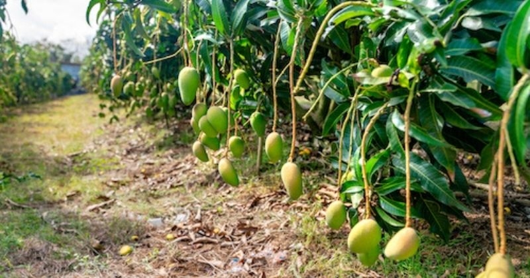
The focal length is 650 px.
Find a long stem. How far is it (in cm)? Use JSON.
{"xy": [502, 161], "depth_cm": 128.4}
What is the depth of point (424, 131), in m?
1.706
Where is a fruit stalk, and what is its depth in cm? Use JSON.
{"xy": [407, 151], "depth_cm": 146.6}
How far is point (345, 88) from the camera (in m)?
2.190
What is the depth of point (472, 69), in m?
1.608
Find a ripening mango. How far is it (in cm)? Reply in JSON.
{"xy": [292, 180], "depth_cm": 186.2}
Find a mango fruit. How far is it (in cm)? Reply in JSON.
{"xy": [188, 84], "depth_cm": 214.4}
